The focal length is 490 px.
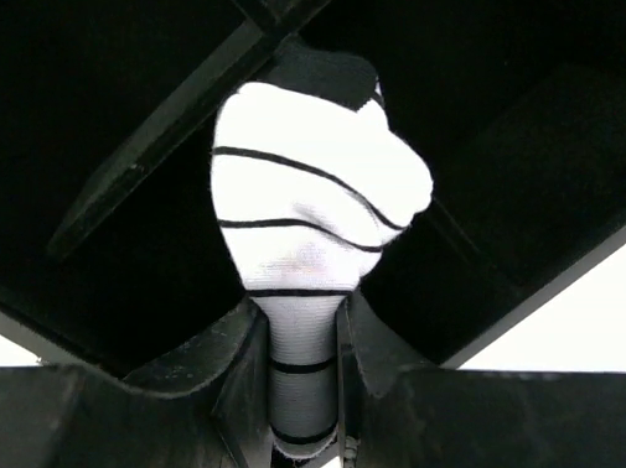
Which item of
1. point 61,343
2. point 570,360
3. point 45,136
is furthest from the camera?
point 570,360

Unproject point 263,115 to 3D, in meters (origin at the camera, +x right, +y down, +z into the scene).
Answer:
(-0.010, -0.025, 0.102)

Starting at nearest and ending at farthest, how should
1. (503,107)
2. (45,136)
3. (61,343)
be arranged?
(61,343), (45,136), (503,107)

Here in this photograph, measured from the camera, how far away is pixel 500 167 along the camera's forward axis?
0.516ft

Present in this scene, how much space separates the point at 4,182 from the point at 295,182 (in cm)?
7.5

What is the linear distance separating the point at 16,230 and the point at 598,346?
0.840ft

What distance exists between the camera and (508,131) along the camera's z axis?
166 mm

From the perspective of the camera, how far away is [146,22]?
0.141 m

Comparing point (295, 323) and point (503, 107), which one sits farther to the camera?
point (503, 107)

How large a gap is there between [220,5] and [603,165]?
4.65 inches

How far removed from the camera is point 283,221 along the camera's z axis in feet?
0.347

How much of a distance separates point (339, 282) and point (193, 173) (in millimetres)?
76

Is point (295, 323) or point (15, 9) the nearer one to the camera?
point (295, 323)

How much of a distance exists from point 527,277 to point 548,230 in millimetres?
15

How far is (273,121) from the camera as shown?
102 mm

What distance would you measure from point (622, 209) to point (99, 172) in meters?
0.143

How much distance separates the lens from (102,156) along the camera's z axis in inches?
6.22

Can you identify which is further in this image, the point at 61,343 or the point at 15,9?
the point at 15,9

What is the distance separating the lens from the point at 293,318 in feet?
0.368

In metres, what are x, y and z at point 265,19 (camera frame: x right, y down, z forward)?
(-0.010, -0.045, 0.101)

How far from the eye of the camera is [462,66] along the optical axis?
162 mm

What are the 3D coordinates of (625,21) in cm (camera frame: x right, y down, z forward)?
(8.5, -5.8, 12.7)

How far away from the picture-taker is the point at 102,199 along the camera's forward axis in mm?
114
